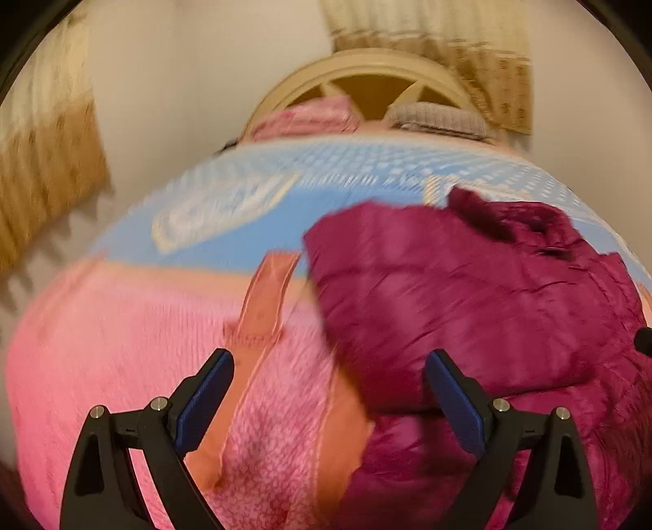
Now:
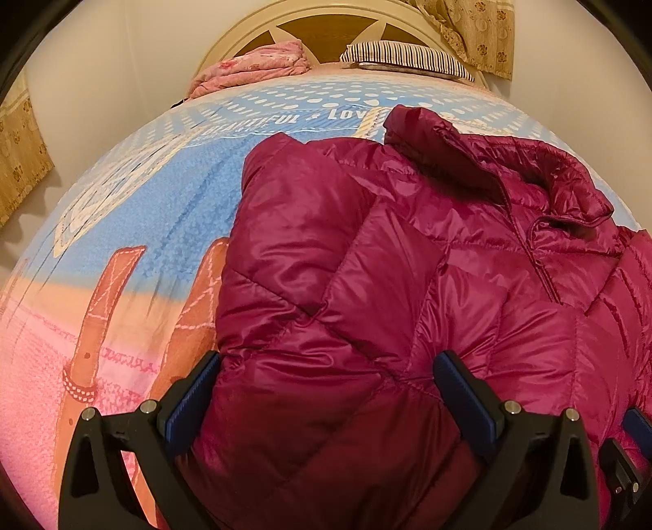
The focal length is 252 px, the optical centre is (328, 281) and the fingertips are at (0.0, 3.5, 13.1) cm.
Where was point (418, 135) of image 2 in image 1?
[470, 208]
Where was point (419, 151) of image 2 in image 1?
[468, 216]
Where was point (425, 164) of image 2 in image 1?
[472, 224]
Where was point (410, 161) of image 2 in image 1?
[463, 222]
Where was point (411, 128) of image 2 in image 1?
[463, 204]
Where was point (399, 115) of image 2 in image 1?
[456, 196]
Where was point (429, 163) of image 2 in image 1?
[473, 222]
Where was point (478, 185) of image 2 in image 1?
[501, 235]
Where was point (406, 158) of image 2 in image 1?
[461, 220]
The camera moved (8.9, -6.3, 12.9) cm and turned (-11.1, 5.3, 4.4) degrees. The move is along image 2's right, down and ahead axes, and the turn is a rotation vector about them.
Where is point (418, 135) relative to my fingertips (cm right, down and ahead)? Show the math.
In image 1: (470, 208)
Lens distortion: too large to triangulate
Depth ≈ 15.3 cm
Right of the camera ≈ 6.6 cm
Down from the camera ≈ -10.6 cm
From the fingertips = (right, down, depth) - fingertips = (6.6, -10.6, 15.3) - (0.0, 3.5, 13.1) = (6.6, -14.1, 2.2) cm
Between the fingers? no
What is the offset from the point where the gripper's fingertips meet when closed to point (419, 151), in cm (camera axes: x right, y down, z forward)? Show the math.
In image 1: (468, 216)
Lens distortion: too large to triangulate
Depth ≈ 16.2 cm
Right of the camera ≈ 6.9 cm
Down from the camera ≈ -9.7 cm
From the fingertips = (right, down, depth) - fingertips = (6.9, -9.7, 16.2) - (0.0, 3.5, 13.1) = (6.9, -13.2, 3.1) cm
Between the fingers? no
